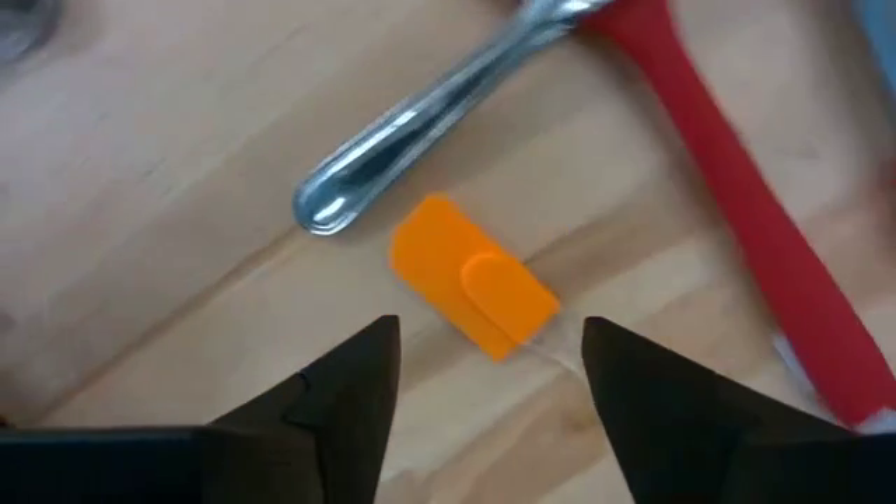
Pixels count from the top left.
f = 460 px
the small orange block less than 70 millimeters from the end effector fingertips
Yes

